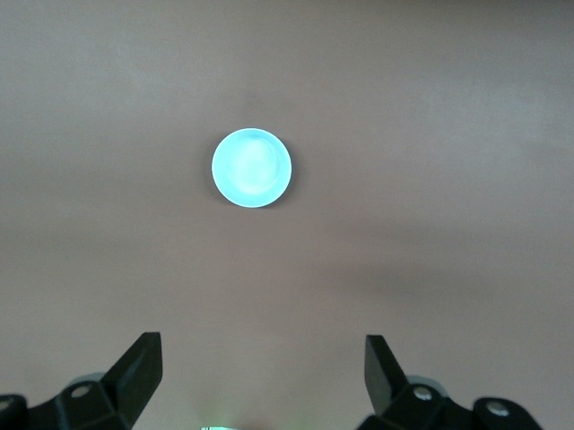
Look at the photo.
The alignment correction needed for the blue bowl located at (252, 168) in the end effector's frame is 45 mm to the left and 90 mm up.
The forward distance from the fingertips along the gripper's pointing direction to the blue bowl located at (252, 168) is 415 mm.
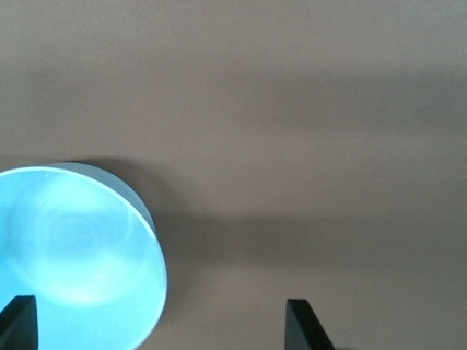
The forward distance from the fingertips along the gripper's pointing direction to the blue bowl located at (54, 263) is 97 mm.
